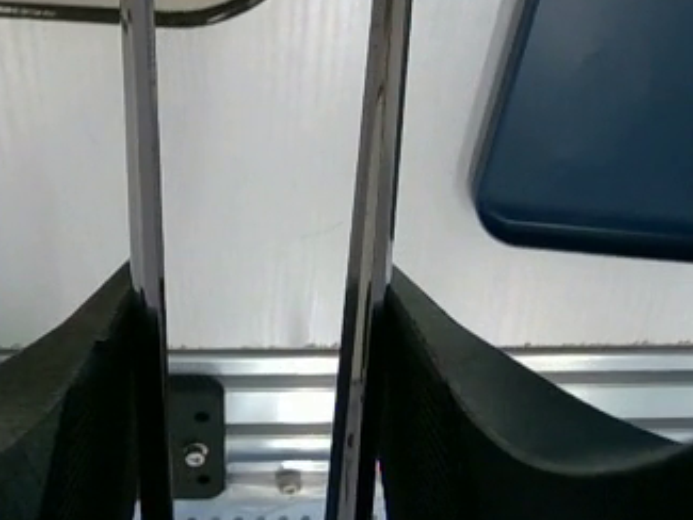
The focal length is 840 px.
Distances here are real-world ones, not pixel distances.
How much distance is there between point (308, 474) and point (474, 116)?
191mm

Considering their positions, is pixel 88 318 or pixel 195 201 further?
pixel 195 201

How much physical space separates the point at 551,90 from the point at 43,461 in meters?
0.26

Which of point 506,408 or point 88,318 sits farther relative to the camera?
point 88,318

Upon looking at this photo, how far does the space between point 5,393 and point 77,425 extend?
0.035 ft

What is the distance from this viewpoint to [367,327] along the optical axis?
129mm

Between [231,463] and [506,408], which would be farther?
[231,463]

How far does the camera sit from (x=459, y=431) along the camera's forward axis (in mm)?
79

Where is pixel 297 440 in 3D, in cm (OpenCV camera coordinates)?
(-2.3, 8.1, 38.9)

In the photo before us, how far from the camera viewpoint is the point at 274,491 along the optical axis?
40.4 centimetres

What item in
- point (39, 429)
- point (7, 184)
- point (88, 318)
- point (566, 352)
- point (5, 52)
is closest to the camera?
point (39, 429)

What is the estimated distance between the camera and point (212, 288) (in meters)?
0.34

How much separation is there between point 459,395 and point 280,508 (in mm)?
344

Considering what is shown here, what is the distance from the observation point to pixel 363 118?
287 millimetres

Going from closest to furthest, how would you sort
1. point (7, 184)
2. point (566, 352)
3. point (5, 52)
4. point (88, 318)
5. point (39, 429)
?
point (39, 429) → point (88, 318) → point (5, 52) → point (7, 184) → point (566, 352)

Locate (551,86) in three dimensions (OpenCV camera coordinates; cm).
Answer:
(7.1, -6.1, 29.5)

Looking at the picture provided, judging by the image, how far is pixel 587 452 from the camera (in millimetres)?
68

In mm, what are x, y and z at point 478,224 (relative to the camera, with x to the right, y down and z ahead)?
(51, -14, 329)

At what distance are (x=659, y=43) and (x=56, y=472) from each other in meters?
0.27

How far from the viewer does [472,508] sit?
69 millimetres

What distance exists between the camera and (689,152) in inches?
12.54

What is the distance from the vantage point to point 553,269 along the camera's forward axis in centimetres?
34.7

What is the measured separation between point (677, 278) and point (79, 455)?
0.32 metres
